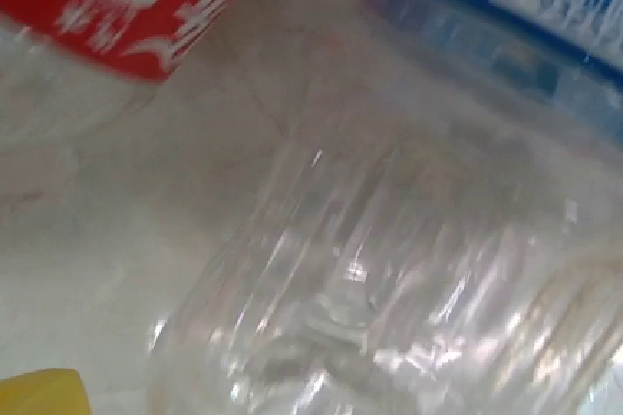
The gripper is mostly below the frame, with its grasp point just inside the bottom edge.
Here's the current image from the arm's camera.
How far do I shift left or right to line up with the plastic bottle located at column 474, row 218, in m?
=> Right: 0.023 m.
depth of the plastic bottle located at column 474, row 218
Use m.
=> 0.124 m.
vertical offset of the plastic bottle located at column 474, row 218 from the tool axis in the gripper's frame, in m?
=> Up: 0.012 m.
